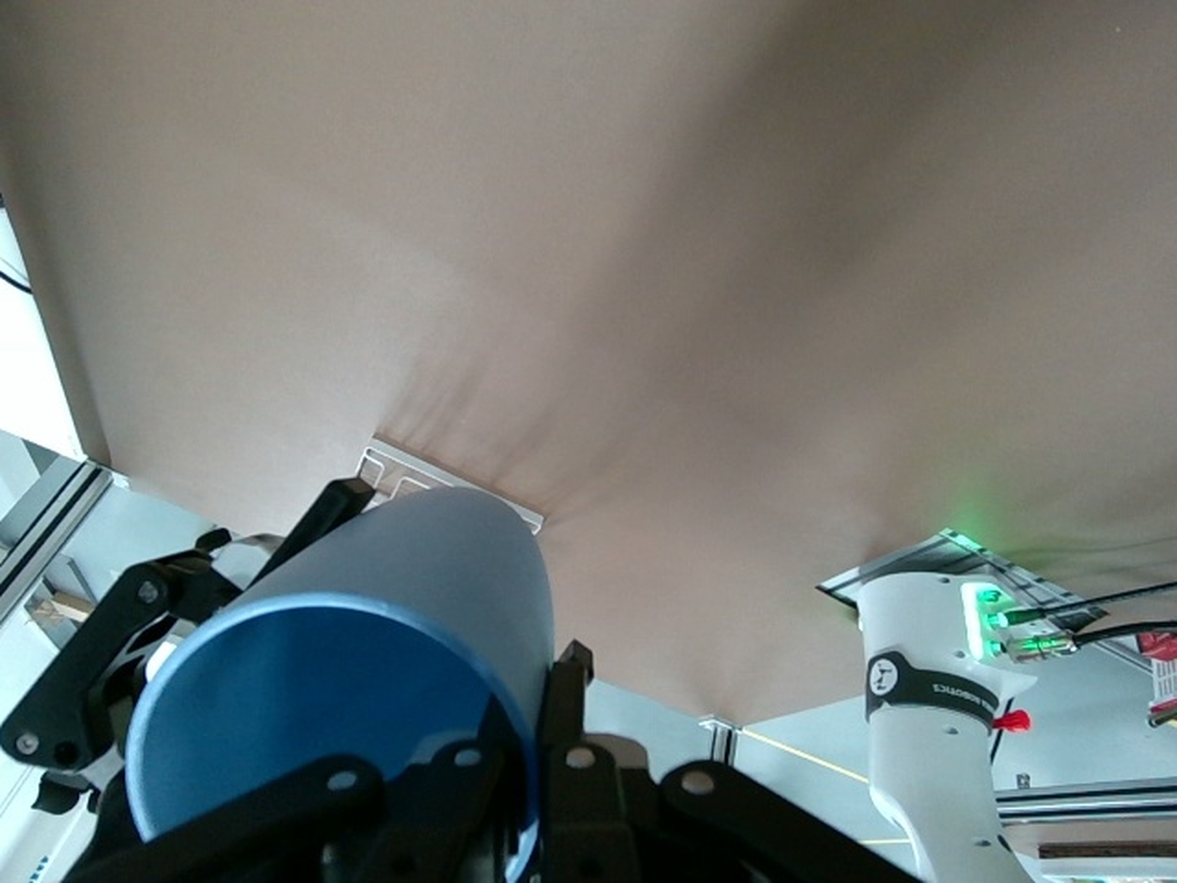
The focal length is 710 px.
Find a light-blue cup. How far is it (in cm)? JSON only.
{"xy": [374, 648], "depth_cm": 20.3}
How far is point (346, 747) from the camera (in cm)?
18.0
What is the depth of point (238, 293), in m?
0.681
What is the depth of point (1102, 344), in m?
0.497
